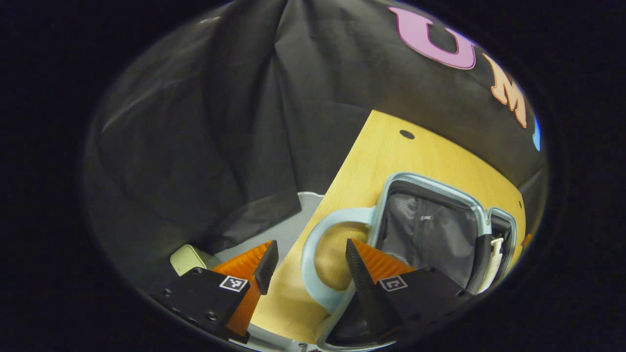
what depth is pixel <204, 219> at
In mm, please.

523

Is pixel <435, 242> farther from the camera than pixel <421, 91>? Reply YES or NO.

NO

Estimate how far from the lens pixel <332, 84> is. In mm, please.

477

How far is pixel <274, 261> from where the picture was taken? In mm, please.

111

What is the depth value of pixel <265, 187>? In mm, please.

724

